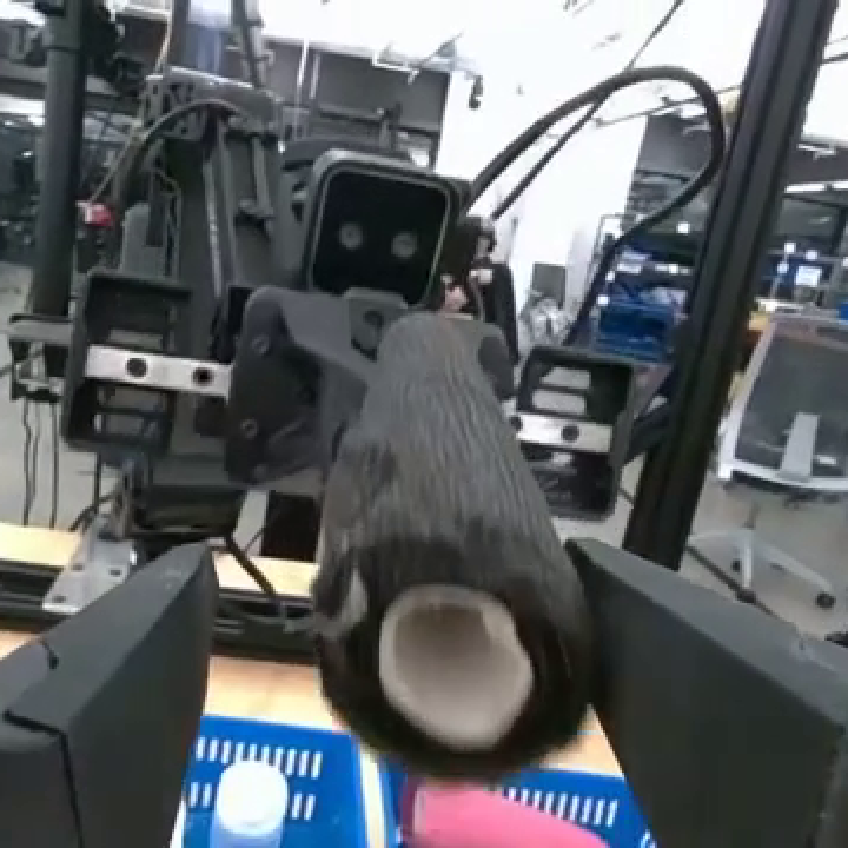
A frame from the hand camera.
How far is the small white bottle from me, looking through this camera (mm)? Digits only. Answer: 350
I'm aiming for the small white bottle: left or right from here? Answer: left
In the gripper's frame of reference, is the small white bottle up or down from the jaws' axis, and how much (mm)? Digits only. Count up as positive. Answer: -224
